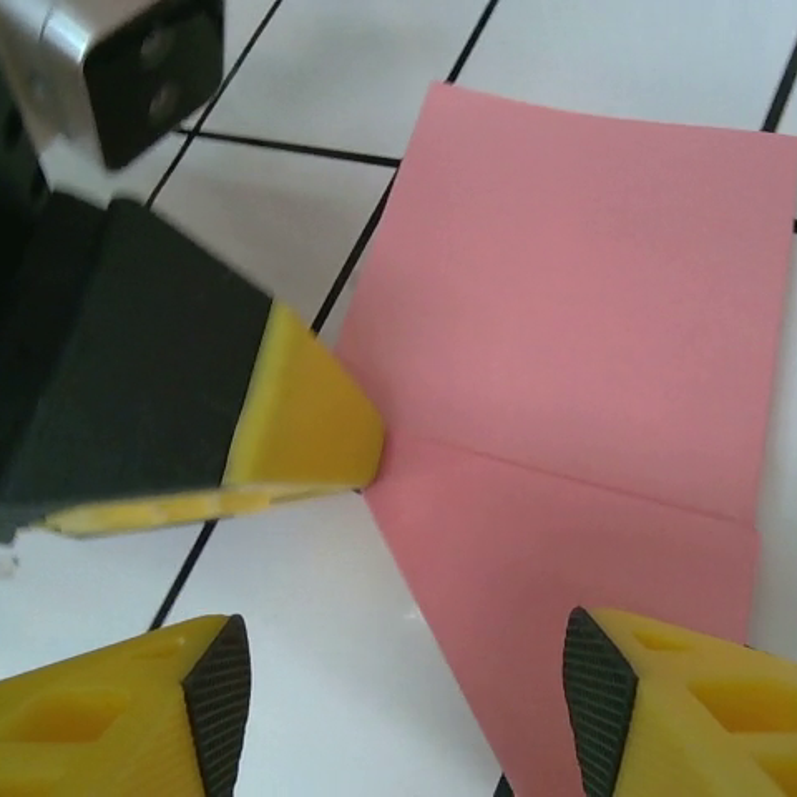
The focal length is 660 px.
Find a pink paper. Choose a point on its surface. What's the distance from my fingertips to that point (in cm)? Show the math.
Where the fingertips would meet: at (407, 647), depth ≈ 9.3 cm
Pink paper: at (502, 547), depth ≈ 15.4 cm
Ahead = object depth - fingertip depth = 15.4 - 9.3 = 6.1 cm
Right of the fingertips ≈ 2.4 cm
Down from the fingertips ≈ -0.1 cm
Distance = sqrt(ahead^2 + right^2 + down^2) = sqrt(6.1^2 + 2.4^2 + (-0.1)^2) = 6.6 cm
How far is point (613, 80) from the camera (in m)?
0.195
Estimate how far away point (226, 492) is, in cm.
11.5
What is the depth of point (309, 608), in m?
0.165
